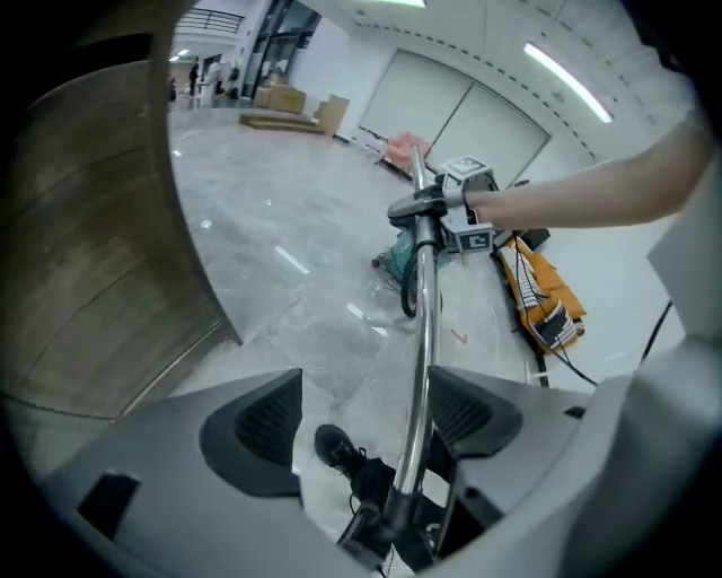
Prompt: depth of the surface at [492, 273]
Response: By my estimate, the surface at [492, 273] is 205.1cm from the camera.

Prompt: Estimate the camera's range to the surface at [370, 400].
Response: Seen from the camera, the surface at [370, 400] lies at a depth of 58.9cm.

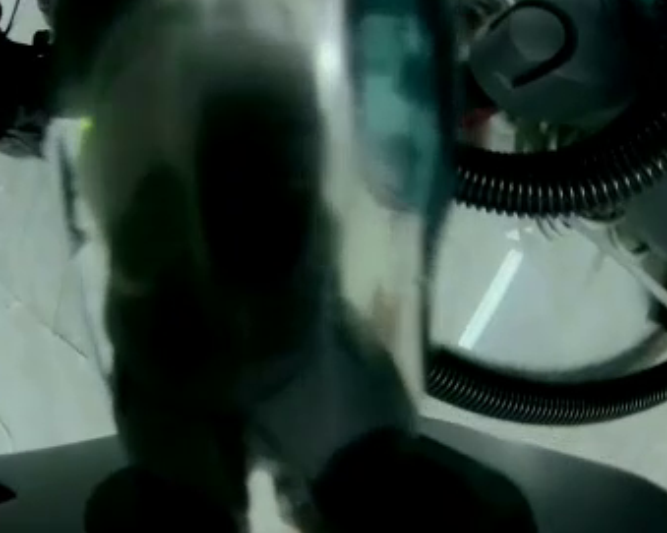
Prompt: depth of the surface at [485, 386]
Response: By my estimate, the surface at [485, 386] is 23.0cm from the camera.

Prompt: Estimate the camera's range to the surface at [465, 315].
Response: Seen from the camera, the surface at [465, 315] lies at a depth of 23.1cm.

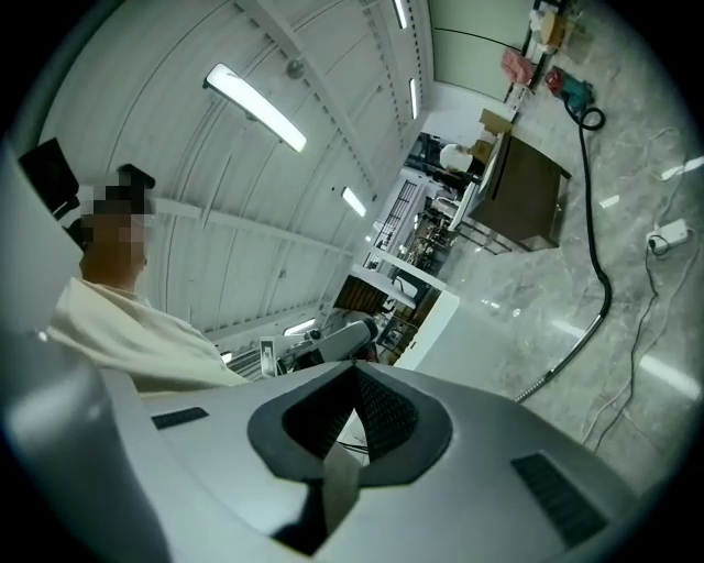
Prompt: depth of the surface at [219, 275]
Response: By my estimate, the surface at [219, 275] is 184.2cm from the camera.

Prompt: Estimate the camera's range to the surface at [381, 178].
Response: Seen from the camera, the surface at [381, 178] lies at a depth of 413.9cm.

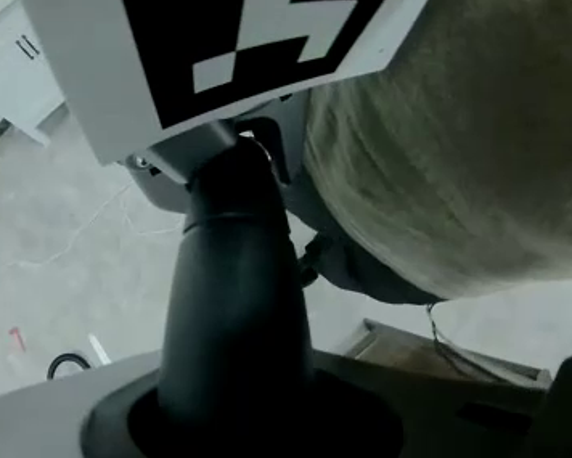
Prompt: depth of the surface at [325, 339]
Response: By my estimate, the surface at [325, 339] is 98.0cm from the camera.

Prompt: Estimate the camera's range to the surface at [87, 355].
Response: Seen from the camera, the surface at [87, 355] lies at a depth of 80.5cm.

